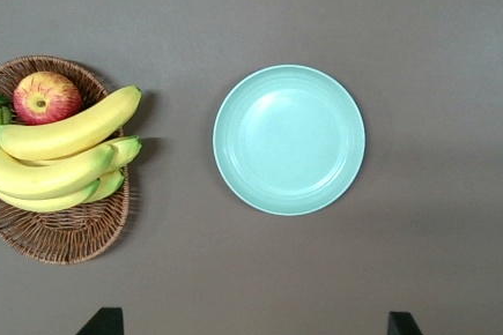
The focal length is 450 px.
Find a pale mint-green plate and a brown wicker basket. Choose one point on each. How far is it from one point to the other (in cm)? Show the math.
Pale mint-green plate: at (288, 139), depth: about 61.0 cm
Brown wicker basket: at (60, 231), depth: about 63.0 cm
Difference across the image: about 34.7 cm
Depth difference = 63.0 - 61.0 = 2.0 cm
Distance = sqrt(difference across the image^2 + depth difference^2) = sqrt(34.7^2 + 2.0^2) = 34.8 cm
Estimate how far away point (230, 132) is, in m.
0.60
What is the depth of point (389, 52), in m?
0.59
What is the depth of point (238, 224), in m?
0.64
